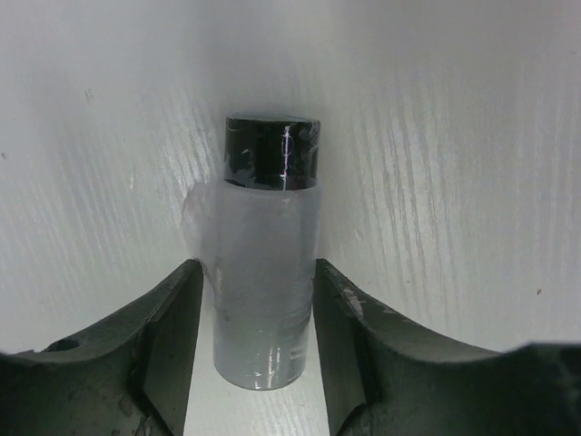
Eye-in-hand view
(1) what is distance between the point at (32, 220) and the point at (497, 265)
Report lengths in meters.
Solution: Around 0.185 meters
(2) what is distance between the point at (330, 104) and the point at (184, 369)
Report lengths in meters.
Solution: Around 0.098 meters
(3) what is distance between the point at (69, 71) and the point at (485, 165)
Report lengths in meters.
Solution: Around 0.153 meters
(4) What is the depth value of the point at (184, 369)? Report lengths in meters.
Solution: Around 0.110 meters
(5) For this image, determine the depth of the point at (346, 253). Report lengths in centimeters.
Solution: Around 15.5 centimeters
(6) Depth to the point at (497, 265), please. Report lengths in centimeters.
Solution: Around 15.7 centimeters
